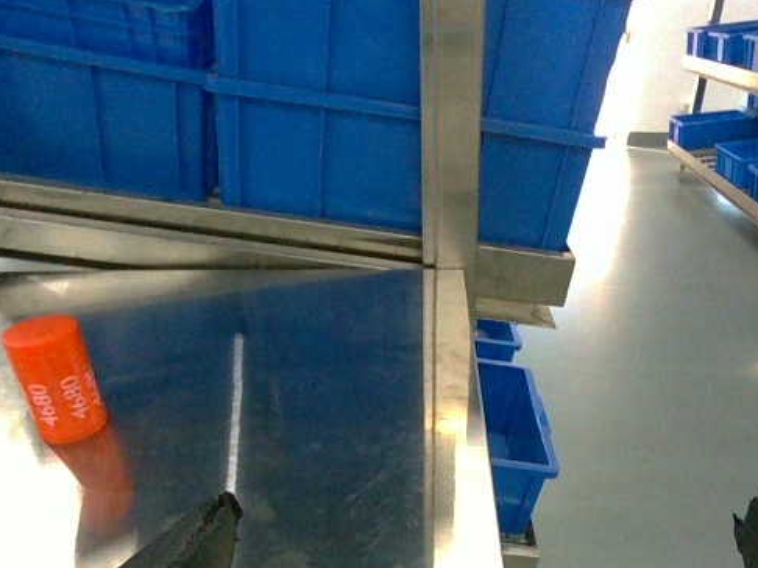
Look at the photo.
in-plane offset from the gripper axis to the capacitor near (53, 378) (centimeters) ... 26.9 left, then 14.8 down
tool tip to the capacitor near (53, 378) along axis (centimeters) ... 28.6
